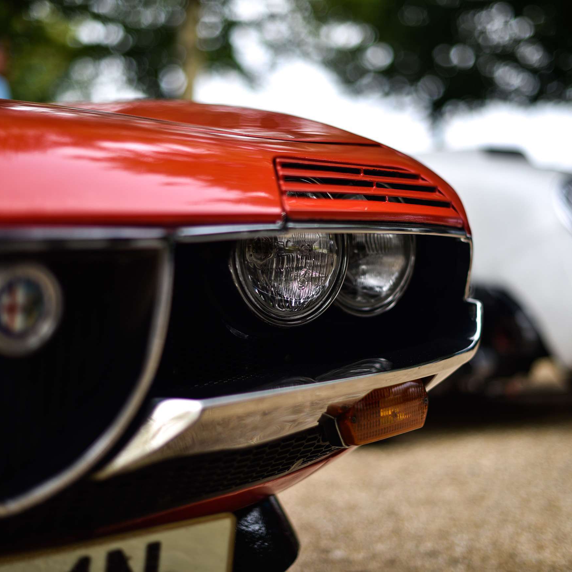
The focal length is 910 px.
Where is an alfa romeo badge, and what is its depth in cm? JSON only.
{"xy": [19, 309], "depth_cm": 83.9}
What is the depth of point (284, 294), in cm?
110.5
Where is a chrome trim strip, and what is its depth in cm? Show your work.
Location: (258, 412)
Endpoints: (97, 474), (474, 351)
Size in pixels = √((474 - 97)² + (474 - 351)²) = 397 px
Actual size ≈ 41.6 cm
Distance from the camera = focal length × actual size / size in pixels = 910 × 41.6 / 397 = 95.4 cm
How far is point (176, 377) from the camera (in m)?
1.05
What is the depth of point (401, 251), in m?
1.22
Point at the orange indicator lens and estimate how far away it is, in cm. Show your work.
Location: (382, 413)
Endpoints: (337, 429), (426, 398)
Size in pixels = √((426 - 337)² + (429 - 398)²) = 94 px
Actual size ≈ 11.7 cm
Distance from the camera = focal length × actual size / size in pixels = 910 × 11.7 / 94 = 113.3 cm
